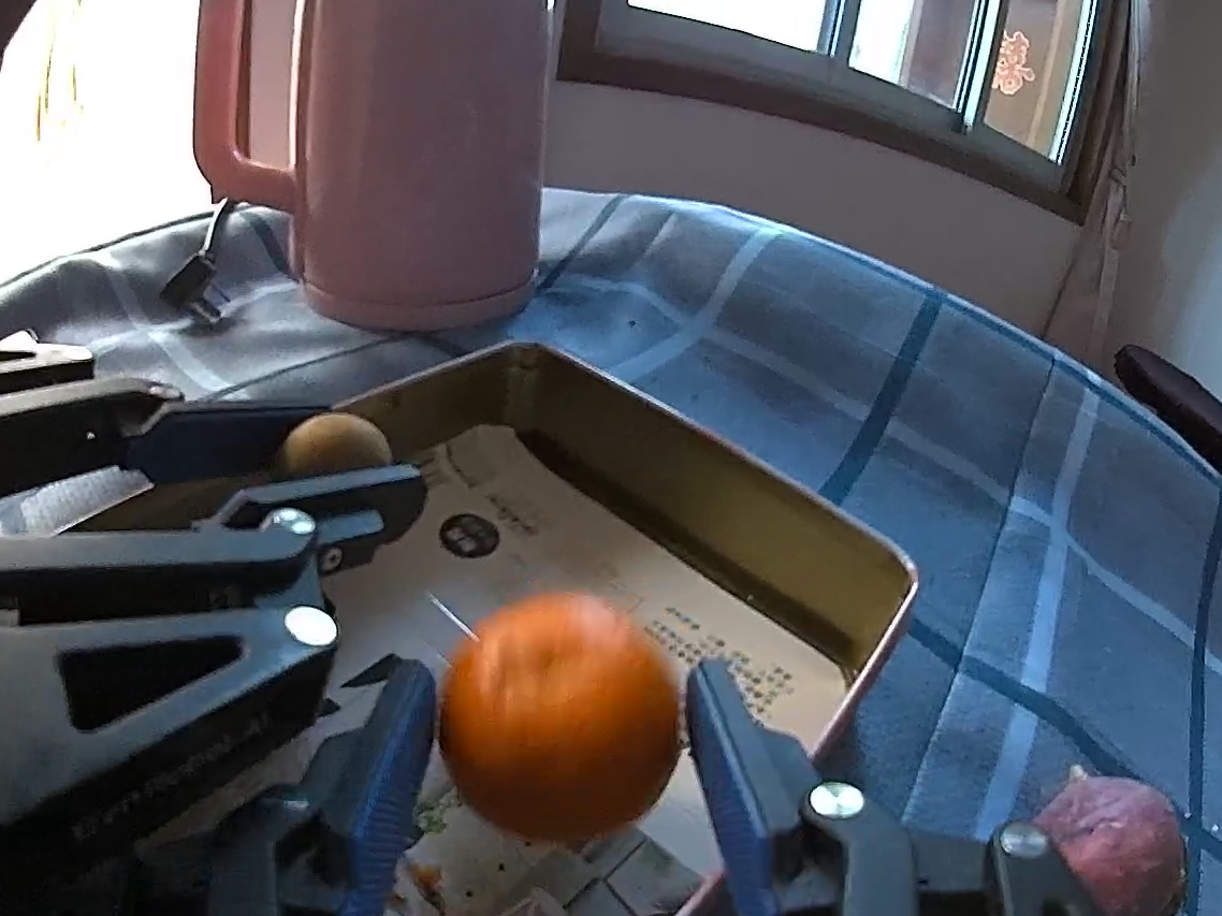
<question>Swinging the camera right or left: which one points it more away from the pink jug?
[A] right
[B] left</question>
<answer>A</answer>
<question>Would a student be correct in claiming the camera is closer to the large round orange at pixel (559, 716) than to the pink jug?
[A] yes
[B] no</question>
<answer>A</answer>
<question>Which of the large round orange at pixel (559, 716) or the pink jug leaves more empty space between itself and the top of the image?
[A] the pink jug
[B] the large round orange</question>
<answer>B</answer>
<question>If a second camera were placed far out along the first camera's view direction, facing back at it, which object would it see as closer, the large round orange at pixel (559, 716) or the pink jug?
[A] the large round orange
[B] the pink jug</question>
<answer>B</answer>
